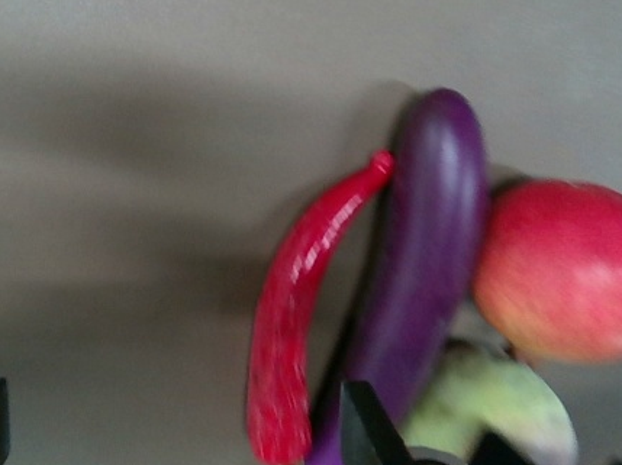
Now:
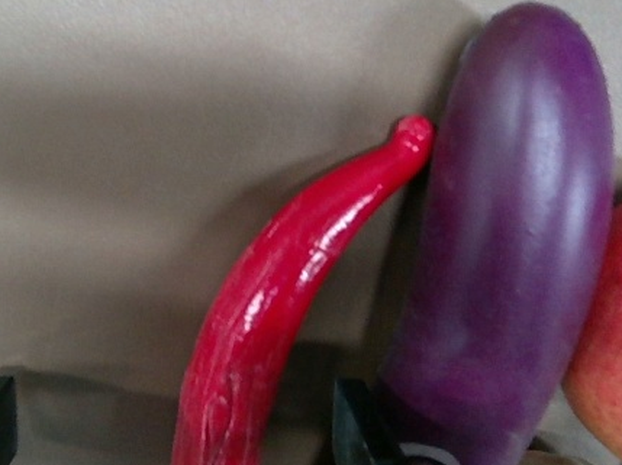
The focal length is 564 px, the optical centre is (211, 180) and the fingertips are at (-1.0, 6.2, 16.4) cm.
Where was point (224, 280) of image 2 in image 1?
[279, 247]
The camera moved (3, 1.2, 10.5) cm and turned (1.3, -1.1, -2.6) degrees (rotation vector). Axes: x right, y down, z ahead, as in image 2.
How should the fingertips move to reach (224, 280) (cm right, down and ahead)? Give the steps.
In image 1: (279, 247)
Lens distortion: small
With the camera's turn undone = (279, 247) rotated by (-1.3, 1.1, 2.6) degrees = (287, 263)
Parallax in x = 287 - 224 = 63 px
Pixels from centre = 287 - 211 = 76 px
Depth = (focal length * move right - pixels from centre * move ahead) / parallax = (564 * 3 - 76 * 10.5) / 63 = (1692 - 798) / 63 = 894 / 63 = 14.2 cm
Right of the camera = (x - centre x) * depth / focal length = (224 - 211) * 14.2 / 564 = 0.3 cm
Down from the camera = (y - centre y) * depth / focal length = (280 - 180) * 14.2 / 564 = 2.5 cm
Offset = (right, down, depth) - fingertips = (0.3, 2.5, 14.2) - (-1.0, 6.2, 16.4) = (1.3, -3.7, -2.2) cm
Would the fingertips close on that exact spot? no
